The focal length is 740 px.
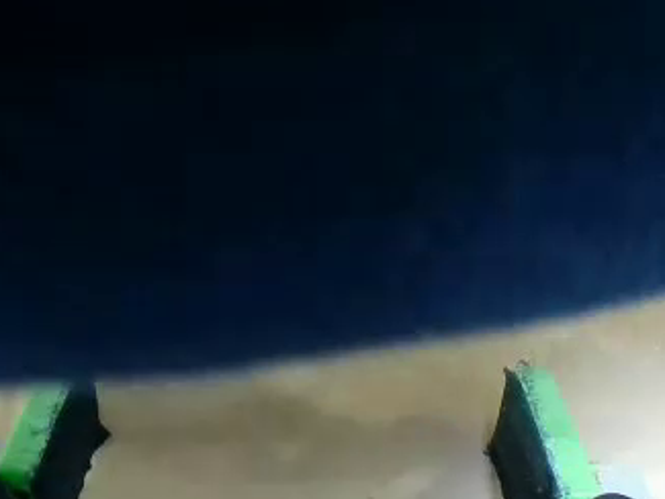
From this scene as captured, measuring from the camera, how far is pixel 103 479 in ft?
0.484

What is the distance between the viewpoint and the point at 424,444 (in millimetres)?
157

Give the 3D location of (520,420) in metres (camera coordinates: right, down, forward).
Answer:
(0.035, 0.032, 0.134)

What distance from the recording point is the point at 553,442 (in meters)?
0.121

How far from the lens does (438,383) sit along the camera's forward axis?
0.164m

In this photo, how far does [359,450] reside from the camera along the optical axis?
0.156 m

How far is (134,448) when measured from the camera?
0.152 meters

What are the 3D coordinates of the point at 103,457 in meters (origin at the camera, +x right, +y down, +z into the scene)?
(-0.048, 0.045, 0.149)

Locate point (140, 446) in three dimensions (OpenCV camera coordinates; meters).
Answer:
(-0.041, 0.043, 0.152)

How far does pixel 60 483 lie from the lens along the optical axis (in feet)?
0.391

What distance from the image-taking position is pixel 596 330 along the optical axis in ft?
0.557

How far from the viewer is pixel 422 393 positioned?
163mm
